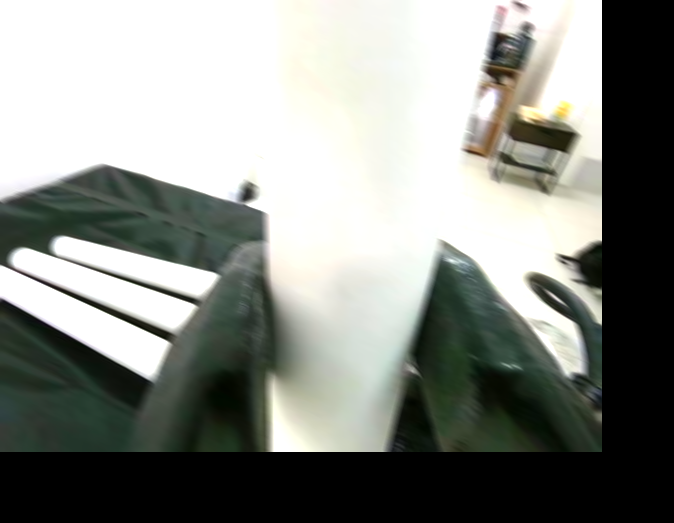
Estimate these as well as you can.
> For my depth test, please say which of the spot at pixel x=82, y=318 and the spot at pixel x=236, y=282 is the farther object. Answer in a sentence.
The spot at pixel x=82, y=318 lies farther out.
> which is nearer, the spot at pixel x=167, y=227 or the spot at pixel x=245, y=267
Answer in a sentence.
The closer one is the spot at pixel x=245, y=267.
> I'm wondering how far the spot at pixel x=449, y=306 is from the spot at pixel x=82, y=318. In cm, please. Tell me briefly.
Roughly 34 cm in a straight line.
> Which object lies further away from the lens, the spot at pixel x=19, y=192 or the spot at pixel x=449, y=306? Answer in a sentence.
The spot at pixel x=19, y=192 is further away.
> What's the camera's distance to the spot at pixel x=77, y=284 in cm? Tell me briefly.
About 36 cm.
